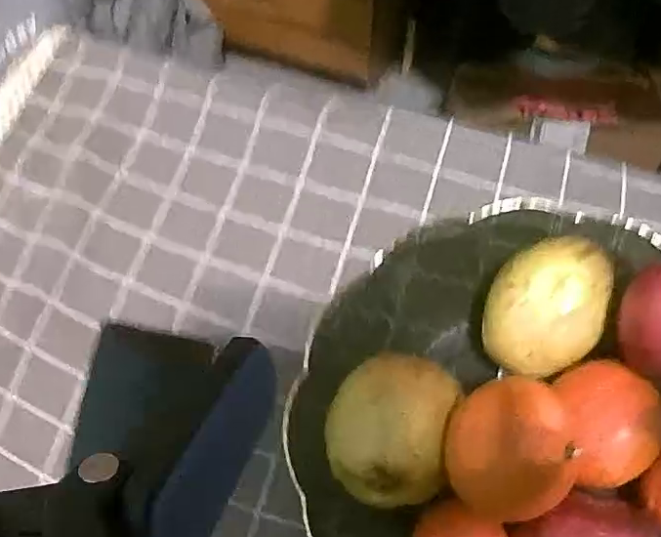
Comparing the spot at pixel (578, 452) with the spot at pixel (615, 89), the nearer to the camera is the spot at pixel (578, 452).
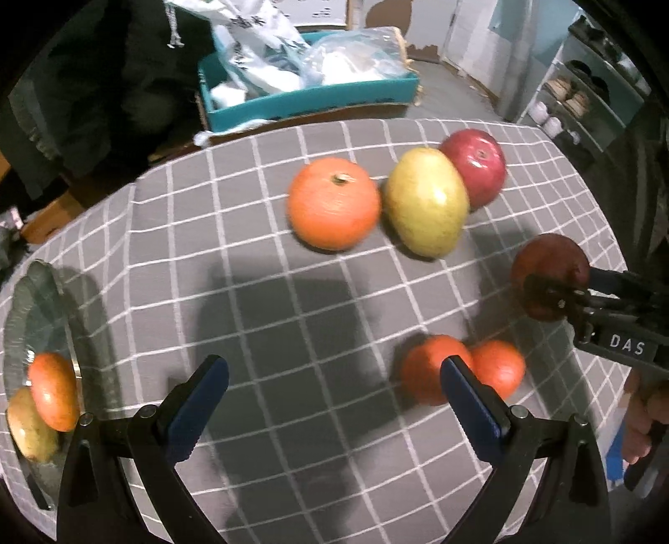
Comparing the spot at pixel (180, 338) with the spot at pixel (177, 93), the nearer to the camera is the spot at pixel (180, 338).
